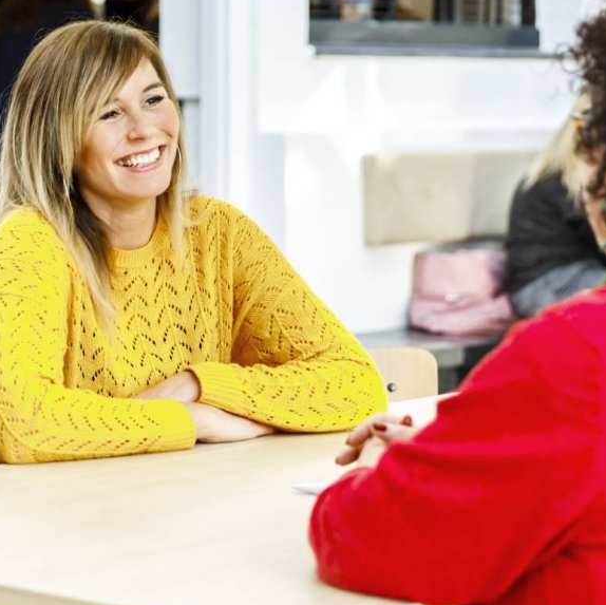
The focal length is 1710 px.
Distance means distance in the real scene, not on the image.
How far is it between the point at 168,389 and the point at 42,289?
23 centimetres

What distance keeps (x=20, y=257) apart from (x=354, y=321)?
403cm

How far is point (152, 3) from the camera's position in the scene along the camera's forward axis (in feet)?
36.4

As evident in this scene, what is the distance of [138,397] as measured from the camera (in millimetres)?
2406

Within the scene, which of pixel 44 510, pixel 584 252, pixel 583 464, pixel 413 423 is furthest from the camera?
pixel 584 252

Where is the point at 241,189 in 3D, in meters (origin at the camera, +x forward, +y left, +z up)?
(5.92, 0.21, 0.39)

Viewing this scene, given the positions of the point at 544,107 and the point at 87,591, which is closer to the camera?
the point at 87,591

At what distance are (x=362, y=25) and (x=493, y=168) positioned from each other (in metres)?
0.76

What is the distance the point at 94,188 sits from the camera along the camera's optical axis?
2.56m

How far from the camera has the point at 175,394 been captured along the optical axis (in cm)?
236

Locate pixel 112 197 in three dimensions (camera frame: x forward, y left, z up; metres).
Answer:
(2.57, 0.29, 0.16)

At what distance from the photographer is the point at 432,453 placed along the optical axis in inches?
56.7

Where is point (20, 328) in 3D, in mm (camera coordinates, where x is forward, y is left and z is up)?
(2232, 370, -35)

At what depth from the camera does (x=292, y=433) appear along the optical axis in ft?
7.99

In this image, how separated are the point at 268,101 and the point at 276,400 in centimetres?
363

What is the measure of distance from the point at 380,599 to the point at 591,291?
0.33 metres

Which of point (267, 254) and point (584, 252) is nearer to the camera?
point (267, 254)

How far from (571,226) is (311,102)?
1.01m

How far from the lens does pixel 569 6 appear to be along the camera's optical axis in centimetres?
730

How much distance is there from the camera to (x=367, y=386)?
2518 mm

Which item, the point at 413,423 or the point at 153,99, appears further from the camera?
the point at 153,99

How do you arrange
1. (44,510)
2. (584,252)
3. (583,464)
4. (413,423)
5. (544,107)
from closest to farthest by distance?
(583,464) < (44,510) < (413,423) < (584,252) < (544,107)

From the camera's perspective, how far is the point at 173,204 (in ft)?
8.58
